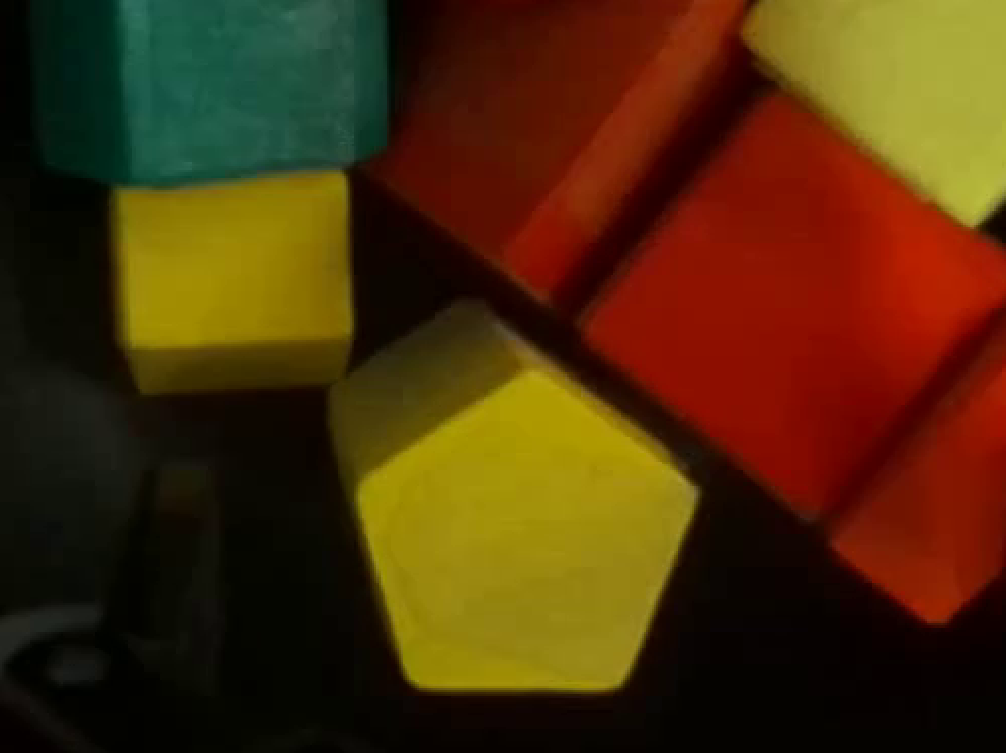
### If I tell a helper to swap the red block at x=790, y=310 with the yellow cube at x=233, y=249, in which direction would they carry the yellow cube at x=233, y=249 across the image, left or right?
Right

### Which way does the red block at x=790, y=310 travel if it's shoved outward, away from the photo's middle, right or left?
Right

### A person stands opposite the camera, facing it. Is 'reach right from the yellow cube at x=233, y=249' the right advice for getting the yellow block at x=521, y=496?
No

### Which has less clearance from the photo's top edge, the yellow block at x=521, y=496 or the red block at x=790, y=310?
The red block

